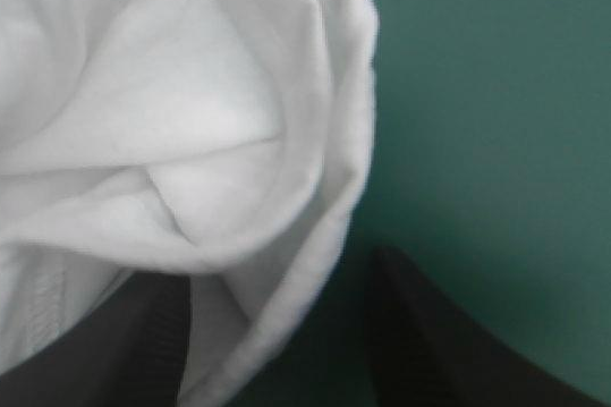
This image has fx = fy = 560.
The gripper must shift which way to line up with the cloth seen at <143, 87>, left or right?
left

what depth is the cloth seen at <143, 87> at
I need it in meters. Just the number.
0.108

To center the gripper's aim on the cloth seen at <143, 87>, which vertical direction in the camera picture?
up

